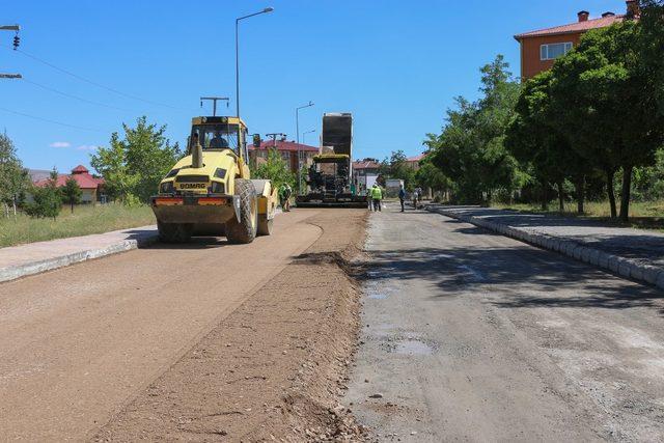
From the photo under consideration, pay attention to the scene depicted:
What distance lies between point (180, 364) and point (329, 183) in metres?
34.0

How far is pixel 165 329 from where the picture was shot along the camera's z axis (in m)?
6.61

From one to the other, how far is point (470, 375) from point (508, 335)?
1.43 metres

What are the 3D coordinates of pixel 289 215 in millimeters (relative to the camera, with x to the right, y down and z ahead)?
(-2119, -314, 31906)

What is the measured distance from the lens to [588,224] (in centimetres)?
2042

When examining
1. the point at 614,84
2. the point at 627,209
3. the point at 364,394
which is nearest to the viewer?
the point at 364,394

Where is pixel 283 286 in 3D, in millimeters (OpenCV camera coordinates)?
(-687, 931, 9008)

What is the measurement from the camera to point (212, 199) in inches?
576

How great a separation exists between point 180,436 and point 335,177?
1385 inches

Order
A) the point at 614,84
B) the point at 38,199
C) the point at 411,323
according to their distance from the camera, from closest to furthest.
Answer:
the point at 411,323 → the point at 614,84 → the point at 38,199

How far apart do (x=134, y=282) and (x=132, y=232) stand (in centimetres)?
858

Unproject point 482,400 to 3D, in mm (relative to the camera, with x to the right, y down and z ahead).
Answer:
(1096, 1303, 4594)

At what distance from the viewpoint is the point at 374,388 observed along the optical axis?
492 cm

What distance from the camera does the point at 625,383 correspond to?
4945mm

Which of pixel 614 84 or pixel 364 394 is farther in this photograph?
pixel 614 84

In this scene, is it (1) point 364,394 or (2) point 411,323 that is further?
(2) point 411,323

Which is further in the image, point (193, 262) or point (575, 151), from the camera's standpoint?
point (575, 151)

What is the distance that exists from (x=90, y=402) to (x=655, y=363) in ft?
15.0

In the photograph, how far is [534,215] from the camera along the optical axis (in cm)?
2717

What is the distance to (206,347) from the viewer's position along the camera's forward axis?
223 inches

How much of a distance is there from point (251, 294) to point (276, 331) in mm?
2482

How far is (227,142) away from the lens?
1706cm

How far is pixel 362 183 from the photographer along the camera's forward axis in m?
44.4
